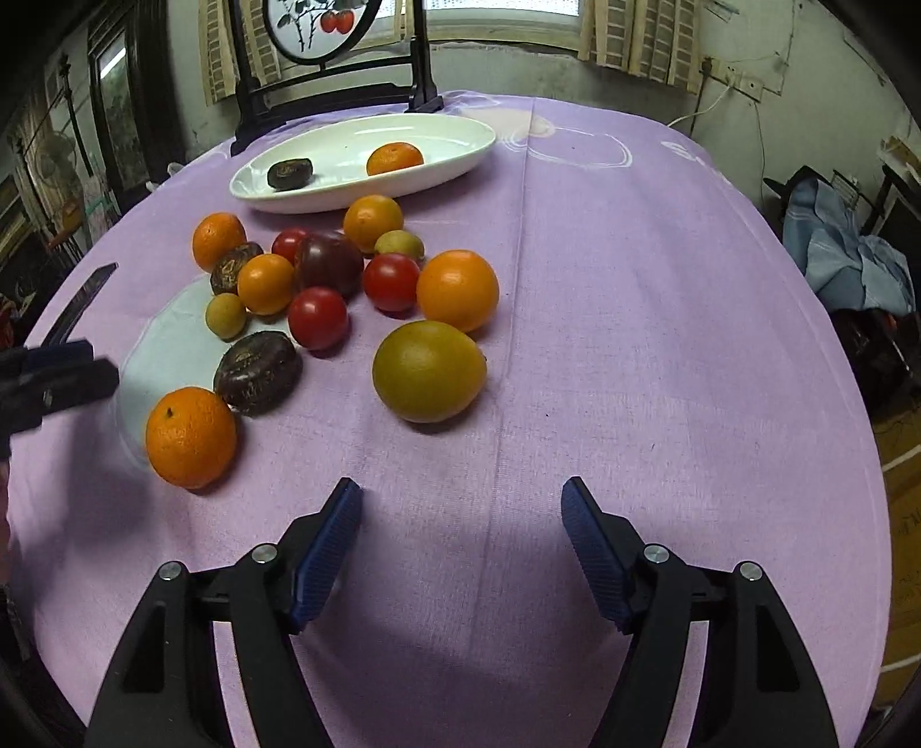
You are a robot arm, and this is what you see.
In this image, the depth of the green-yellow fruit at pixel (426, 370) is roughly 0.12 meters.
The real-world width of the green-yellow fruit at pixel (426, 370) is close to 0.04 meters.
distance from the black stand at pixel (302, 107) to the orange at pixel (459, 286) is roughly 0.59 meters
The camera is separated from the purple cloth by 0.15 meters.
